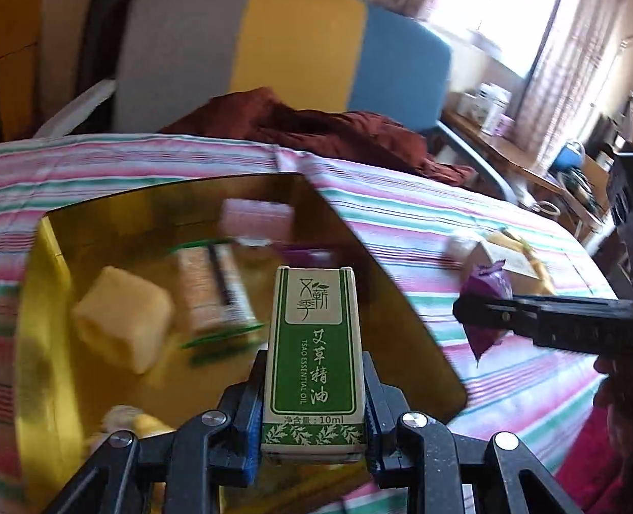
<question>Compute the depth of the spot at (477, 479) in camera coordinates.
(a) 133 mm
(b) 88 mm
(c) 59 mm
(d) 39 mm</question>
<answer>c</answer>
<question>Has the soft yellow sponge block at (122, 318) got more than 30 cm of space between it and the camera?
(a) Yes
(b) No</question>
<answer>b</answer>
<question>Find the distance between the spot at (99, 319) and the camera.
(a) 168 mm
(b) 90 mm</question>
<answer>a</answer>
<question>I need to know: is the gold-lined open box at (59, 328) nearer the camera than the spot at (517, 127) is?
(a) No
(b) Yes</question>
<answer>b</answer>
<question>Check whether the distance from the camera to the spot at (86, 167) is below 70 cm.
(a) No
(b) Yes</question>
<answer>b</answer>
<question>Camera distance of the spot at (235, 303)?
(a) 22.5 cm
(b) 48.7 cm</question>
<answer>a</answer>
